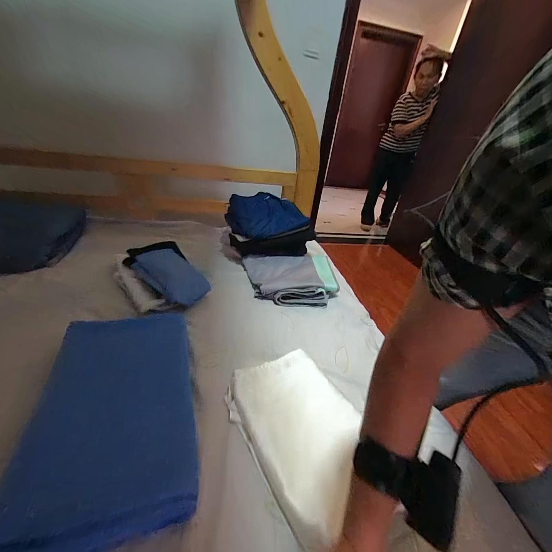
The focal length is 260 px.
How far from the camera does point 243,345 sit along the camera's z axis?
599 mm

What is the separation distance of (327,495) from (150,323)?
17.97 inches

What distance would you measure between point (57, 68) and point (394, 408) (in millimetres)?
943

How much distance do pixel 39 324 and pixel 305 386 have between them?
1.867ft

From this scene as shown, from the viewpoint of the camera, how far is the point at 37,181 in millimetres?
749

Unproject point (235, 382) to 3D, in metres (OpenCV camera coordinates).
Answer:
(-0.076, 0.202, 0.486)

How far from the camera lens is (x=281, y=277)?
2.552 ft

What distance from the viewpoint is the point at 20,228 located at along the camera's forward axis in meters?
0.687

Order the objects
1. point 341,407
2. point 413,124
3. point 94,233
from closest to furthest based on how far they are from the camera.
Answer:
point 341,407
point 94,233
point 413,124

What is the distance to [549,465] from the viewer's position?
1.263 ft

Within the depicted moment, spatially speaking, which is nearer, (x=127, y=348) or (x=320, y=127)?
(x=127, y=348)

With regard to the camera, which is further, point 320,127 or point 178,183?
point 320,127

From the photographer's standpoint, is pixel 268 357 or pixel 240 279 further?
pixel 240 279

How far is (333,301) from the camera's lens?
29.49 inches

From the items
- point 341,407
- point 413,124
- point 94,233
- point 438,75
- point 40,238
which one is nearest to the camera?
point 341,407

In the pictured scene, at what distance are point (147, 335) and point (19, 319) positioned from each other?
253 mm

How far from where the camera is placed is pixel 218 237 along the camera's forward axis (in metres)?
0.941

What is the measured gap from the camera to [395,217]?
1.813 meters

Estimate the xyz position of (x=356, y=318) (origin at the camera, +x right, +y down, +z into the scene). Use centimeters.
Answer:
(21.8, 11.3, 69.0)

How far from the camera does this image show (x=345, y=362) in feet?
1.851

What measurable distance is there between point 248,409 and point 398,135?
1.467 meters

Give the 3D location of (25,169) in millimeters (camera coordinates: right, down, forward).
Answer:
(-713, -302, 730)

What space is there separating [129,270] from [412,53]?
145.8 centimetres
